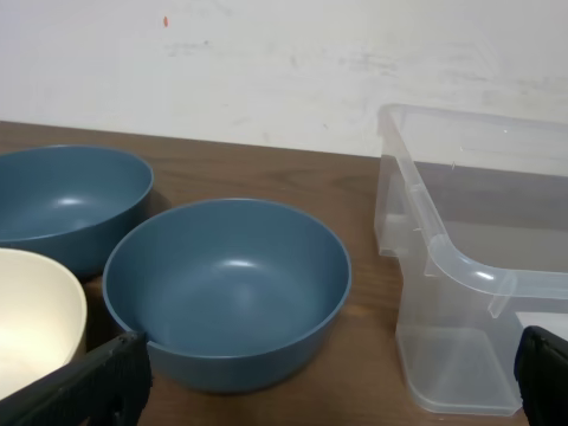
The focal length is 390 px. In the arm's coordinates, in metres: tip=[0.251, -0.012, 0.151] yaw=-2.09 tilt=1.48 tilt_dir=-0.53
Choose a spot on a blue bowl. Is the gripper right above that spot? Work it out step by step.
Blue bowl: pixel (226, 278)
Where the gripper would land: below the image
Gap right in the image ≈ -0.067 m
Gap up in the image ≈ 0.199 m
Image right, in the arm's axes = (cos(yaw), sin(yaw)) = (cos(-2.09), sin(-2.09)) = (-0.496, -0.868)
Image up, in the arm's axes = (-sin(yaw), cos(yaw)) = (0.868, -0.496)
Move = gap right × image right + gap up × image up = -0.067 × (-0.496, -0.868) + 0.199 × (0.868, -0.496) = (0.206, -0.041) m
Goal = tip + move = (0.251, -0.012) + (0.206, -0.041) = (0.457, -0.053) m
Length of the move = √(0.206² + (-0.041)²) = 0.210 m
Lined up (within 0.02 m)? 0.210 ≥ 0.02, so no
